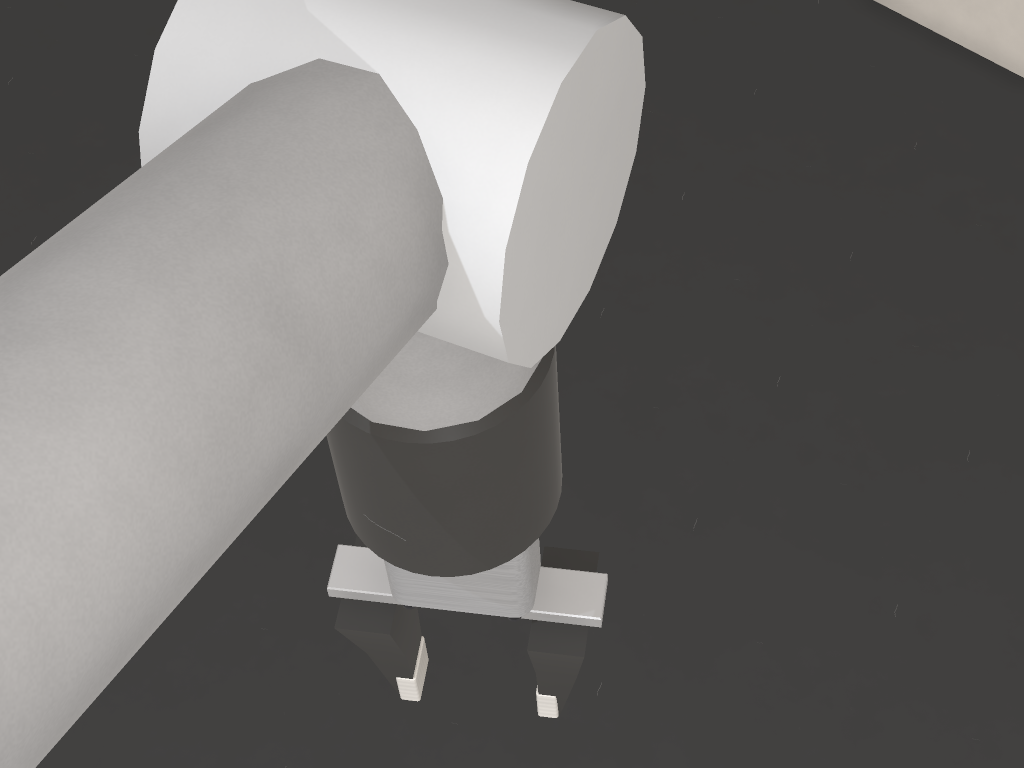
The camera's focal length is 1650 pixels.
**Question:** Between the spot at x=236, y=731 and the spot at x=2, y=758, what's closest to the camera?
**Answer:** the spot at x=2, y=758

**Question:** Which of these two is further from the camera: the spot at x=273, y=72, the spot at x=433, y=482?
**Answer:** the spot at x=433, y=482

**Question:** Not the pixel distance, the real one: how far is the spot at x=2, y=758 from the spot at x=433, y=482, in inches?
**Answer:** 8.0 in

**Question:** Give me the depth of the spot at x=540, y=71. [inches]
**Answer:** 12.9 in

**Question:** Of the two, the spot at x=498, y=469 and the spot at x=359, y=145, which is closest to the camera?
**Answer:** the spot at x=359, y=145

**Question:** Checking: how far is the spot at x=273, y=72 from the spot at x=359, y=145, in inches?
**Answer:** 1.3 in

